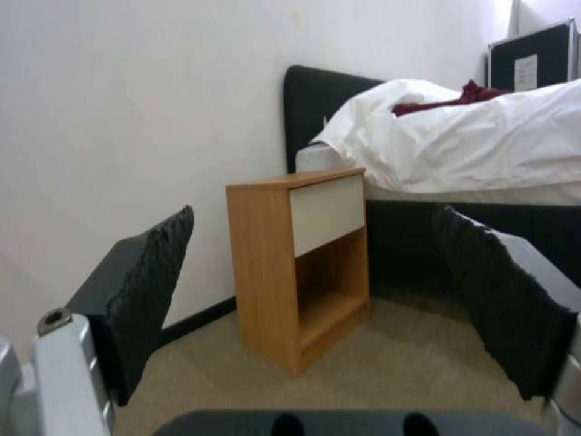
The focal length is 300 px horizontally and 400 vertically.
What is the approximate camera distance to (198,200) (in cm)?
119.2

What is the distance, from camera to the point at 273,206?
855 mm

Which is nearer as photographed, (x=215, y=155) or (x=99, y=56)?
(x=99, y=56)

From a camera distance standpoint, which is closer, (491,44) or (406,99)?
(406,99)

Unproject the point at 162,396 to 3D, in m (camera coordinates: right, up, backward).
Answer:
(-0.374, -0.388, -0.851)

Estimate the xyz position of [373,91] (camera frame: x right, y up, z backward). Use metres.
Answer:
(0.362, 0.418, -1.298)

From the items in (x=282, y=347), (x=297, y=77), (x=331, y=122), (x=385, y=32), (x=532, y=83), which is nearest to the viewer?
(x=282, y=347)

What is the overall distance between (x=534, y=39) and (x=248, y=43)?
10.865 ft

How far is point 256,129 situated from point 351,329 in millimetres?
780

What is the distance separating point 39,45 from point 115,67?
191mm

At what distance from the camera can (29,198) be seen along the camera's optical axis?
0.838 meters

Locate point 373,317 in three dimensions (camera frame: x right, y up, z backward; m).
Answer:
(0.314, -0.284, -1.136)

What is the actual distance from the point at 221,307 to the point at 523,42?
3.717 m

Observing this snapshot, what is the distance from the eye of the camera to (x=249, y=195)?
932 millimetres

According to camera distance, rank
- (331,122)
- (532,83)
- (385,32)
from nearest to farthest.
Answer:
1. (331,122)
2. (385,32)
3. (532,83)

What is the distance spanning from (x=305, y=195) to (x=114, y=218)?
0.654 m

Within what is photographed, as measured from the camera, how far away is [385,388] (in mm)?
794

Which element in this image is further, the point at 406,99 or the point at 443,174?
the point at 406,99

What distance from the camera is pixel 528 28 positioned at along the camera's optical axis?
4016mm

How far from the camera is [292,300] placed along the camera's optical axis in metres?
0.844

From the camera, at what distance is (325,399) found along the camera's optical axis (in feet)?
2.544

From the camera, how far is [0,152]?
798mm

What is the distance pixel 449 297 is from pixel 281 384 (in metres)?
0.773
